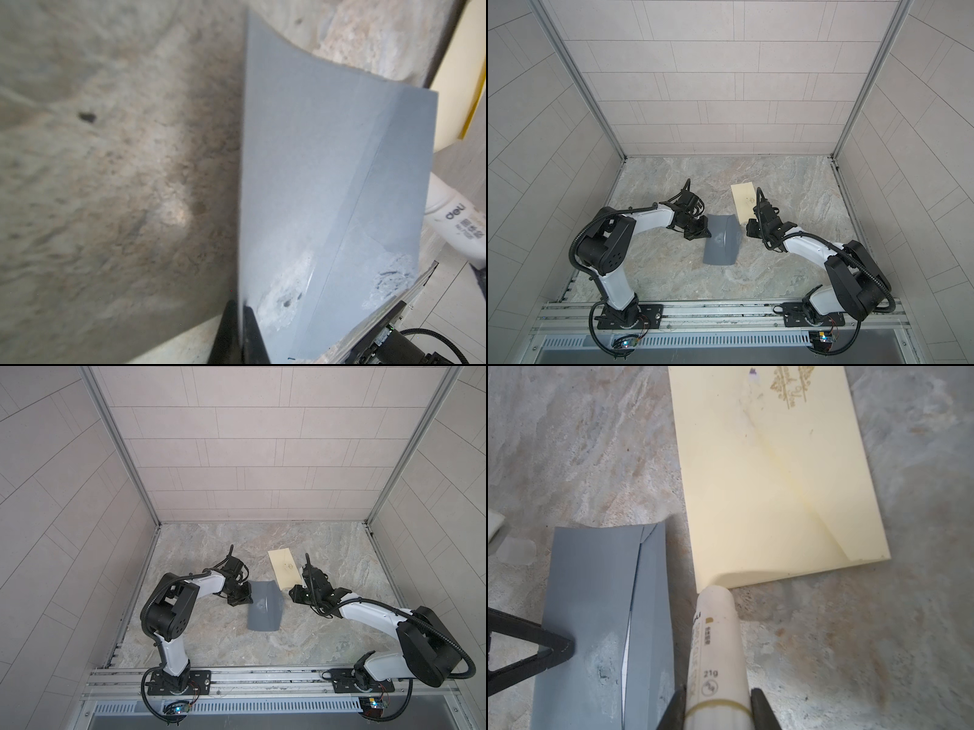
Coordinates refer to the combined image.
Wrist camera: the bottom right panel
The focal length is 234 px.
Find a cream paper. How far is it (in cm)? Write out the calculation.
Location: (773, 471)
Opposite edges: (681, 469), (862, 446)
Size in pixels = √((862 - 681)² + (469 - 446)²) = 182 px
Physical size ≈ 11.3 cm
Distance from the camera = focal length · physical size / size in pixels = 234 · 11.3 / 182 = 14.5 cm
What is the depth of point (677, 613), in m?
0.170
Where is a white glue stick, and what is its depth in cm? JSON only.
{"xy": [716, 634], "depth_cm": 10.5}
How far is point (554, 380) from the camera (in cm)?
26.1
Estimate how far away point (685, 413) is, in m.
0.176
